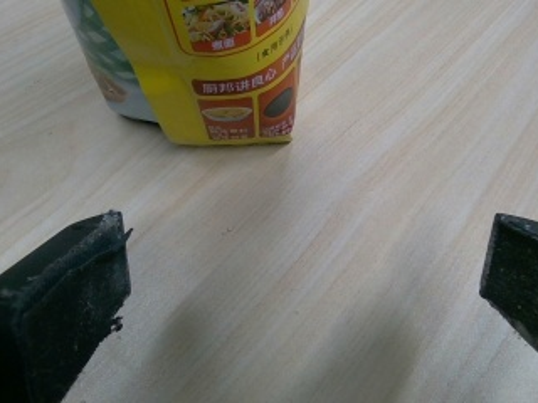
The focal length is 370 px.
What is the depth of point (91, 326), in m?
0.072
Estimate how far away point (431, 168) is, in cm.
14.6
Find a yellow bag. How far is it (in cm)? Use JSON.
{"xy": [209, 54], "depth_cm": 9.0}
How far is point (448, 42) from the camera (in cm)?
18.4
